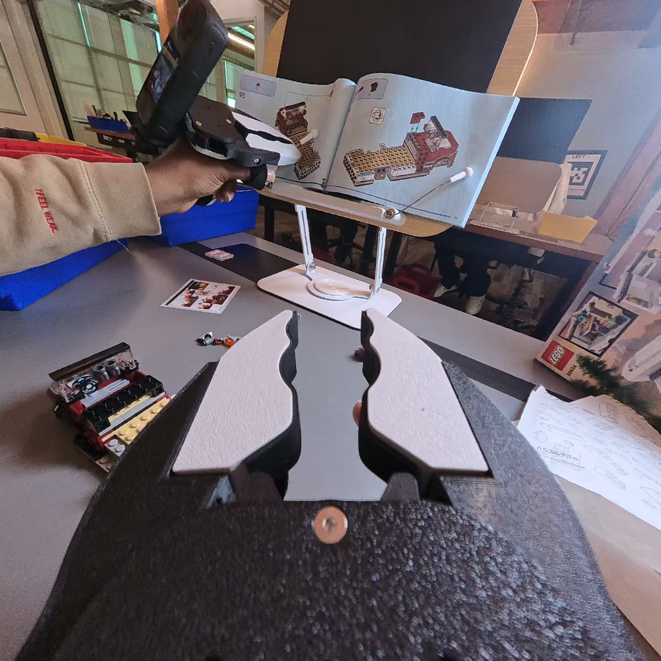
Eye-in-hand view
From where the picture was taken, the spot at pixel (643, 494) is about 18.3 centimetres away.
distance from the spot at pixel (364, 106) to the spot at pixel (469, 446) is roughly 38.4 centimetres
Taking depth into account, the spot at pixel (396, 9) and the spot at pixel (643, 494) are 50.3 centimetres apart.
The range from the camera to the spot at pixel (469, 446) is 6.7 centimetres.
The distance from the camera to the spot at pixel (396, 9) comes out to 31.1 centimetres.
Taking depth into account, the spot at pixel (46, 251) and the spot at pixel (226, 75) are 649.7 centimetres apart.
